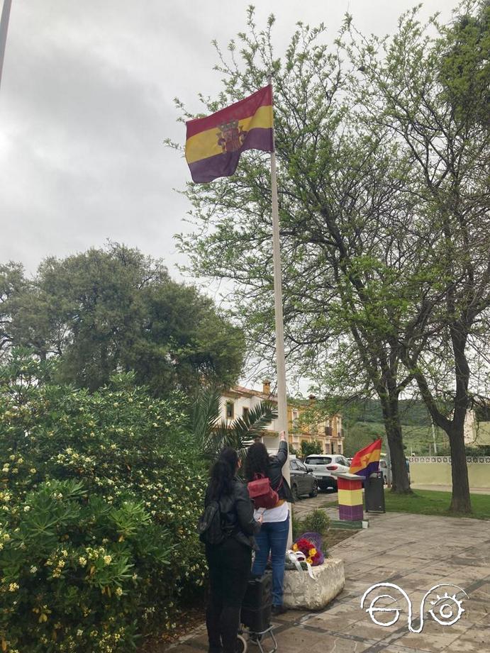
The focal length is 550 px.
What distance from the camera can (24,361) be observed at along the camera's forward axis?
5199mm

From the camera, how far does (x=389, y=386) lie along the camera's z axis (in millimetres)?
13211

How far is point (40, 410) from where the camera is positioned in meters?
4.86

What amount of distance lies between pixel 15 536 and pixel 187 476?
2.36 metres

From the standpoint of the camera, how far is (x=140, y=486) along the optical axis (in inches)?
194

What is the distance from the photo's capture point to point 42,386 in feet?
16.6

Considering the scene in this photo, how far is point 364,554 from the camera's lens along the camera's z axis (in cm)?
877

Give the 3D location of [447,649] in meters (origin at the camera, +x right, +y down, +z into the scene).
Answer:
(1.70, 2.71, 4.58)

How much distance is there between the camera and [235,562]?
4156 millimetres

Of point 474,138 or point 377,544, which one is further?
point 474,138

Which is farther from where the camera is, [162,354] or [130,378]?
[162,354]

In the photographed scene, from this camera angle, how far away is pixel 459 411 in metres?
14.3

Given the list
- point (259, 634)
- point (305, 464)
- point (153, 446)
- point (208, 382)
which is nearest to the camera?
point (259, 634)

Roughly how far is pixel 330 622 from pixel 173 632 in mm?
1514

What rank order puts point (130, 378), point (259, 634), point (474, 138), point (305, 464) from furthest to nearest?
1. point (305, 464)
2. point (474, 138)
3. point (130, 378)
4. point (259, 634)

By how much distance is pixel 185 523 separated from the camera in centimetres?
506

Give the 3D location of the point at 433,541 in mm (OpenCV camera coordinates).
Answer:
(3457, 3938, 9992)

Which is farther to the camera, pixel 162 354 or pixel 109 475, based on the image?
pixel 162 354

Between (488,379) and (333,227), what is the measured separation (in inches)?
212

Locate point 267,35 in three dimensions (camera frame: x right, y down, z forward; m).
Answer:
(0.60, -7.71, 14.43)

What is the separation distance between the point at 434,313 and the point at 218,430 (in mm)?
6198

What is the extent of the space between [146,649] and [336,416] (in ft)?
33.8

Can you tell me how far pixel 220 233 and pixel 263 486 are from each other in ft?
33.4
